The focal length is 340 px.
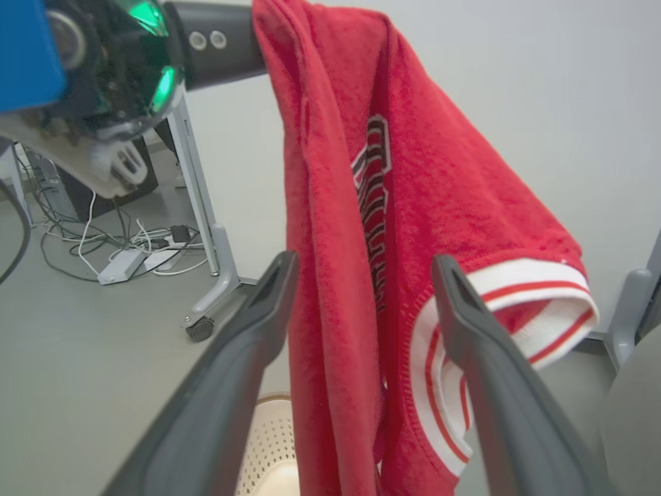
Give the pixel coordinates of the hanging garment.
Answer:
[355,206]

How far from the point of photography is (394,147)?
132 millimetres

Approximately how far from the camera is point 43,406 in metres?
0.757

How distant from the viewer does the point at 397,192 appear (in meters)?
0.136

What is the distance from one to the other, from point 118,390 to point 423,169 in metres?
0.890

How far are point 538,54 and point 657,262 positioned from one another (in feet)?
1.431

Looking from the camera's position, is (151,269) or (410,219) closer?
(410,219)

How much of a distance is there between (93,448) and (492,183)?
2.747ft

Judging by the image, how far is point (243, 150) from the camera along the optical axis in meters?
0.783

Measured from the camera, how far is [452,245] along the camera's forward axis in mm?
132

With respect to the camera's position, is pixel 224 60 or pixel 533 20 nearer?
pixel 224 60

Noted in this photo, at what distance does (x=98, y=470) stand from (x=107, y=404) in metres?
0.154

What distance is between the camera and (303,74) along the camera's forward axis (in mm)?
102

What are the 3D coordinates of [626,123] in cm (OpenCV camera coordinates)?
(46.6, -19.8, 47.1)

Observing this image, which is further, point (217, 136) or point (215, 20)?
point (217, 136)

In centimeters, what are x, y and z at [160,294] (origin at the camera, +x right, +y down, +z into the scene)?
(-53.2, 14.6, 110.7)

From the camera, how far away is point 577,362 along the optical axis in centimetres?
68.5

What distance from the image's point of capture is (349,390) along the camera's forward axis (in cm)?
11.2
